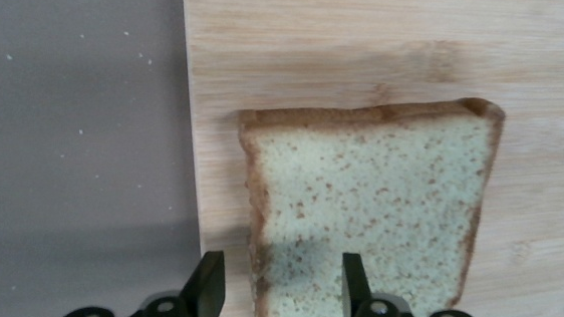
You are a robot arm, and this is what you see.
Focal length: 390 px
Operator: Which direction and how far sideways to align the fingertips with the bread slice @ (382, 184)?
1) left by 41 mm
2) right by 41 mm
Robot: 2) right by 41 mm
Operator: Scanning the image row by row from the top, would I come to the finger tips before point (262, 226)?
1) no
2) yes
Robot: 1) no
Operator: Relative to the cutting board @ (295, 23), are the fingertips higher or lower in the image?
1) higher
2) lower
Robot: 2) lower
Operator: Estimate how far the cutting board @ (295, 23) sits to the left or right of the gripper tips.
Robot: Right by 5 mm
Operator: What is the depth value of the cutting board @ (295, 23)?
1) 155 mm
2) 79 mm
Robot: 1) 155 mm
